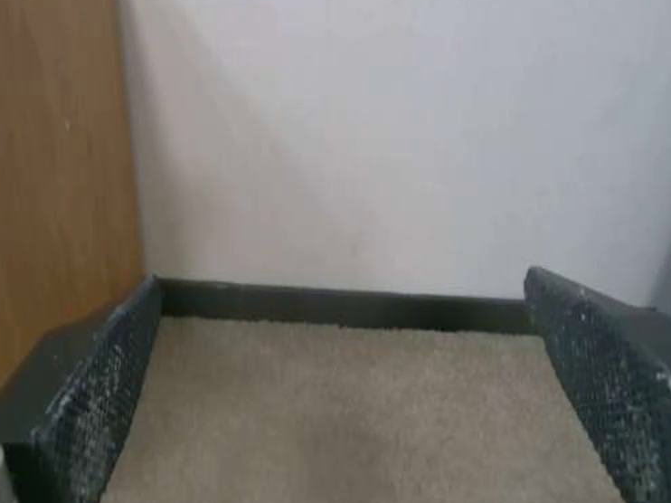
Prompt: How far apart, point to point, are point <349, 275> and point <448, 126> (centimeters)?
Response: Just about 24.0 centimeters.

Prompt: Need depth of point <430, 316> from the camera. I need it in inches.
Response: Close to 31.0 inches.

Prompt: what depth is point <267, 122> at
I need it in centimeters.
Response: Maybe 65.1 centimeters.

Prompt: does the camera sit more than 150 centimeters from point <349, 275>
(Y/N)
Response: N

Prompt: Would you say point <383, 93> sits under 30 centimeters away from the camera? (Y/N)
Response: N

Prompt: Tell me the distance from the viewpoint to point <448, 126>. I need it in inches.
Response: 26.7 inches.

